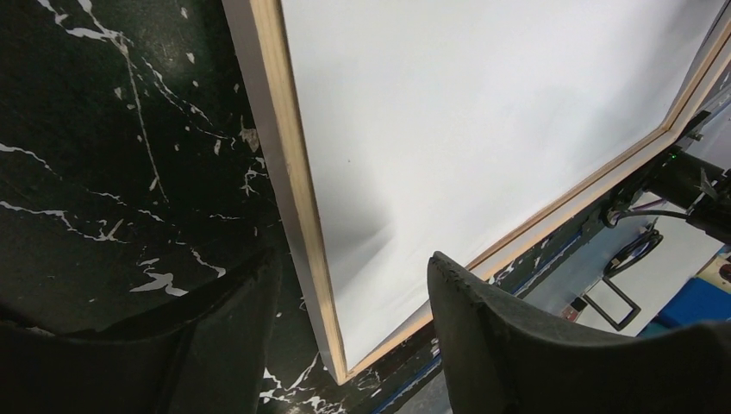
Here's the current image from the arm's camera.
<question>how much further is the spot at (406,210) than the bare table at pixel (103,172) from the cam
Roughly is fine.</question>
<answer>about 0.09 m</answer>
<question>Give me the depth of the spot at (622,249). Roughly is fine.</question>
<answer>about 0.81 m</answer>
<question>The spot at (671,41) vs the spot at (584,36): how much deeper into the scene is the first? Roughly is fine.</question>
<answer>about 0.08 m</answer>
